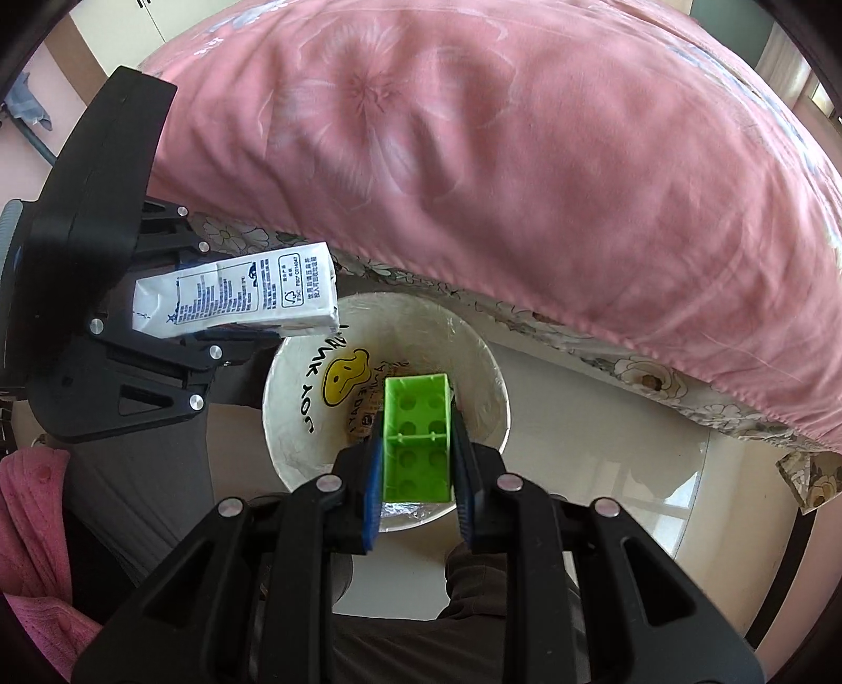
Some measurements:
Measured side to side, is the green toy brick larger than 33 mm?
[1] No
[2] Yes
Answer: [1] No
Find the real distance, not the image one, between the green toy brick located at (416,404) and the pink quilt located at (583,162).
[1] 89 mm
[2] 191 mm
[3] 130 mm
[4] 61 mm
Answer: [3] 130 mm
